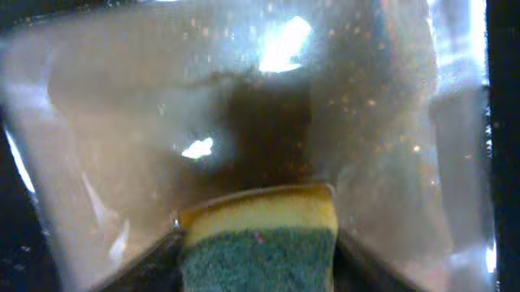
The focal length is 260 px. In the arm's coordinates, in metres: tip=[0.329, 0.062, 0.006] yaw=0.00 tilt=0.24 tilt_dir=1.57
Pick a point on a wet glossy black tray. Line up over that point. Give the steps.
Wet glossy black tray: at (122, 122)
Spot straight below the gripper: (257, 241)
Error right in the image ~ -0.051 m
Error up in the image ~ 0.042 m
Image right, in the arm's axes = (cos(yaw), sin(yaw)) = (cos(0.00), sin(0.00)) = (1.000, 0.000)
Image up, in the arm's axes = (-sin(yaw), cos(yaw)) = (0.000, 1.000)
Move = error right * image right + error up * image up = -0.051 * (1.000, 0.000) + 0.042 * (0.000, 1.000) = (-0.051, 0.042) m
Goal = tip + move = (0.329, 0.062) + (-0.051, 0.042) = (0.278, 0.104) m
Distance to move = sqrt((-0.051)**2 + 0.042**2) = 0.066 m
Lined up already (within 0.02 m)? 0.066 >= 0.02, so no
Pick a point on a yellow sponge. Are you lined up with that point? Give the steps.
Yellow sponge: at (260, 218)
Spot straight below the gripper: (257, 241)
Error right in the image ~ 0.001 m
Error up in the image ~ 0.015 m
Image right, in the arm's axes = (cos(yaw), sin(yaw)) = (cos(0.00), sin(0.00)) = (1.000, 0.000)
Image up, in the arm's axes = (-sin(yaw), cos(yaw)) = (0.000, 1.000)
Move = error right * image right + error up * image up = 0.001 * (1.000, 0.000) + 0.015 * (0.000, 1.000) = (0.001, 0.015) m
Goal = tip + move = (0.329, 0.062) + (0.001, 0.015) = (0.330, 0.077) m
Distance to move = sqrt(0.001**2 + 0.015**2) = 0.015 m
Lined up (within 0.02 m)? 0.015 < 0.02, so yes
